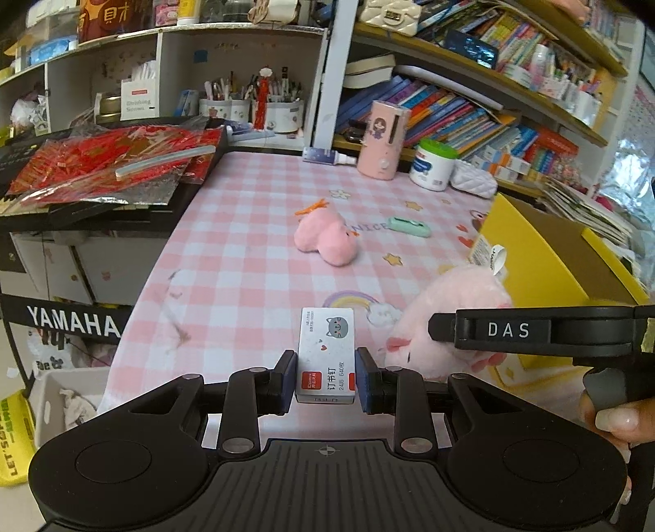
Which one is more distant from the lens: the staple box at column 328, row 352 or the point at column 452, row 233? the point at column 452, row 233
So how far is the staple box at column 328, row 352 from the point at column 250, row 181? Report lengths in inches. 18.0 inches
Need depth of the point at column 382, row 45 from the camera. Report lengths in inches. 23.0 inches
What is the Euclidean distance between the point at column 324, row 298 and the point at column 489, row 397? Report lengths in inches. 10.2 inches
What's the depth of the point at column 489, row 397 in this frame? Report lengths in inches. 3.2 inches
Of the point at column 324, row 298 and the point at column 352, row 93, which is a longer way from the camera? the point at column 352, row 93
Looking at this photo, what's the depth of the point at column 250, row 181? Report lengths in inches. 20.5 inches
